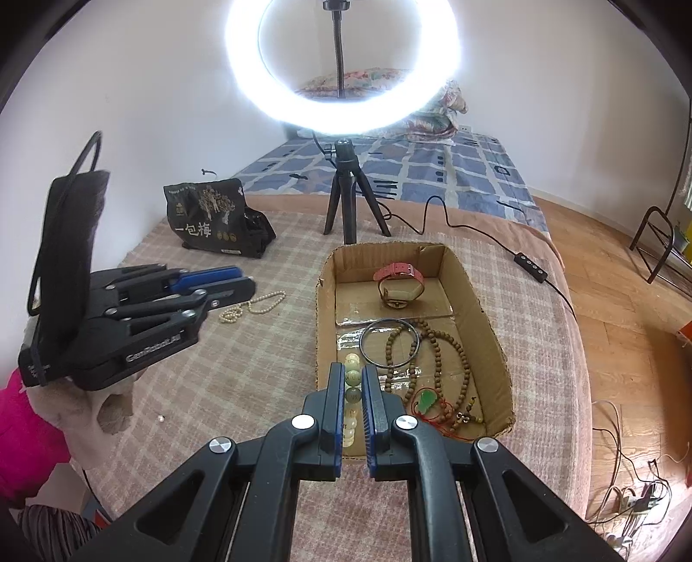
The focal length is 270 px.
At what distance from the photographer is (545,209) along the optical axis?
3.886 ft

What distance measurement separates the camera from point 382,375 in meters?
0.290

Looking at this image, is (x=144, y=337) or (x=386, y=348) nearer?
(x=144, y=337)

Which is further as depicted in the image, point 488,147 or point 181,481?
point 488,147

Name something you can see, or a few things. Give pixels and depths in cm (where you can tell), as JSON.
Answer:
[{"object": "pale bead bracelet", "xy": [353, 394]}, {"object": "thin dark bangle", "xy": [389, 343]}, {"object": "tiny white bead", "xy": [161, 417], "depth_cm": 26.2}]

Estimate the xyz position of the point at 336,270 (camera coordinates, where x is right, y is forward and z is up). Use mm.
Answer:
(-17, 376, 42)

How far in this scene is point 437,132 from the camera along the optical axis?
2.941 ft

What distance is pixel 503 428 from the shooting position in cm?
19.5

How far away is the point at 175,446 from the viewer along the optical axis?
0.783 ft

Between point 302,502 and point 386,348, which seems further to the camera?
point 386,348

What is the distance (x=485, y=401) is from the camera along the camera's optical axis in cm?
24.3

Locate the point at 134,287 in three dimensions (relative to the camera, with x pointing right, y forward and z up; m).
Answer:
(-0.155, 0.146, 0.009)

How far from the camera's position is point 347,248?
35.5cm

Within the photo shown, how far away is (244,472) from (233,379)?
0.899 feet

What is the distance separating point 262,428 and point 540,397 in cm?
33.1

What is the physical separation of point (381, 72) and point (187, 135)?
2.530 feet

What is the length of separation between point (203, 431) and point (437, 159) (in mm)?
984

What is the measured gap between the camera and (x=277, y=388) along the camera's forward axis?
0.953ft
